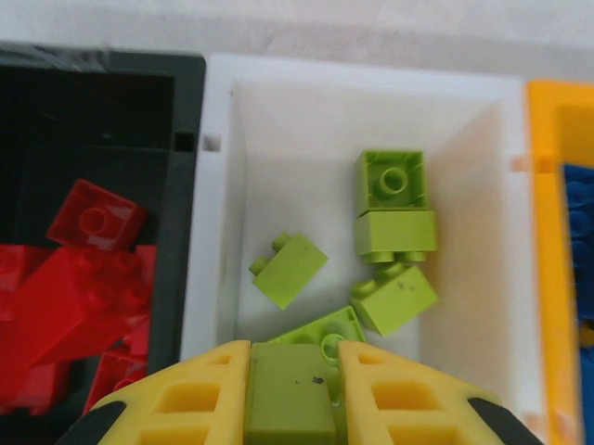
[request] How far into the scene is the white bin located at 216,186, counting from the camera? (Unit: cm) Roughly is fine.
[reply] 12 cm
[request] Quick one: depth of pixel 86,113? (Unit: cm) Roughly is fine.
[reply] 16 cm
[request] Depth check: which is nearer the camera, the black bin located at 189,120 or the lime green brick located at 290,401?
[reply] the lime green brick
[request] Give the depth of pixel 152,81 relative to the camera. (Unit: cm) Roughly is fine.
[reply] 13 cm
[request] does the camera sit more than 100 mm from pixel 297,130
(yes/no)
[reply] yes
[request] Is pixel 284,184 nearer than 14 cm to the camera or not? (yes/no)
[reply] no
